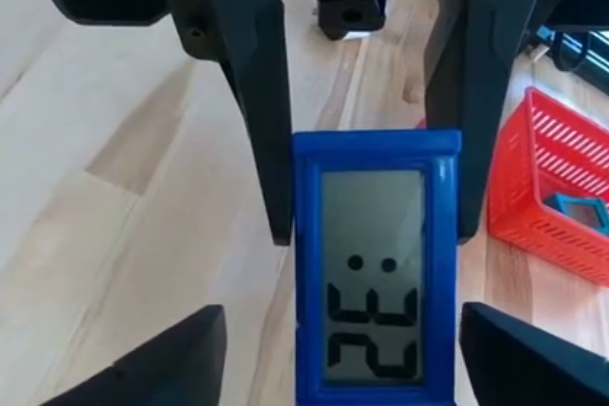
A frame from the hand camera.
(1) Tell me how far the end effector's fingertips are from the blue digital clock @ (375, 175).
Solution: 3 centimeters.
